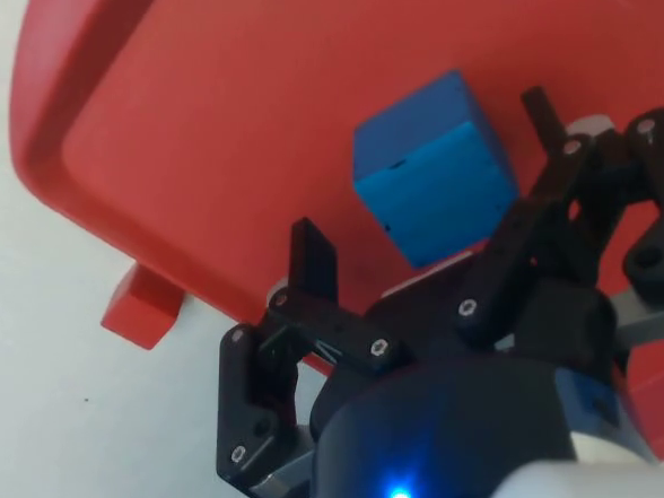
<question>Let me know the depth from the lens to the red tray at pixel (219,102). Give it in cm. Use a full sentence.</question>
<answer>From the lens, the red tray at pixel (219,102) is about 29.0 cm away.</answer>
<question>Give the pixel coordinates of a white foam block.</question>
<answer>I can't find the white foam block in this picture.</answer>
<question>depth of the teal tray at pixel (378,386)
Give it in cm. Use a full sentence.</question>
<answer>I can't tell, because I don't see any teal tray.</answer>
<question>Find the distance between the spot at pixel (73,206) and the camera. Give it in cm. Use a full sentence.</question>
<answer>The z-distance from the camera to the spot at pixel (73,206) is 31.4 cm.</answer>
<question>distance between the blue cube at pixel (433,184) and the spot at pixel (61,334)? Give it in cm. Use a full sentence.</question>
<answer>As the crow flies, the blue cube at pixel (433,184) to the spot at pixel (61,334) is 24.7 cm.</answer>
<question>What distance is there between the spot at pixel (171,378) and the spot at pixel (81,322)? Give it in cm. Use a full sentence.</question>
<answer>The vector from the spot at pixel (171,378) to the spot at pixel (81,322) has a length of 6.2 cm.</answer>
